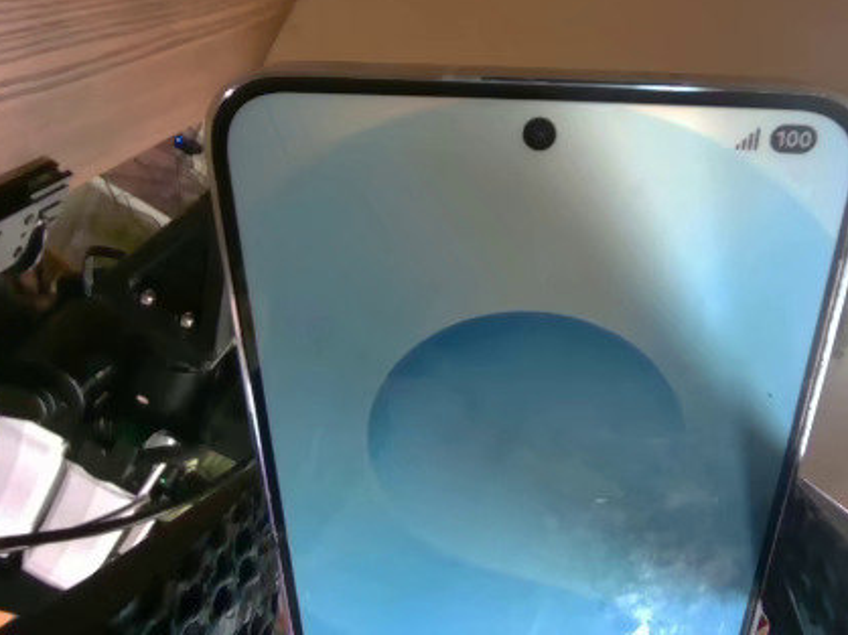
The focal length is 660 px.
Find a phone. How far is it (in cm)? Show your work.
Location: (538, 258)
Edges: (242, 355), (826, 355)
Span in pixels = 826 - 242 = 584 px
Physical span ≈ 7.0 cm
Depth = focal length · physical span / span in pixels = 660 · 7.0 / 584 = 7.9 cm
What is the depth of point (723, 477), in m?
0.085
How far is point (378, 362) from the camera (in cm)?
7.9
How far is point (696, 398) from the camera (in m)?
0.081
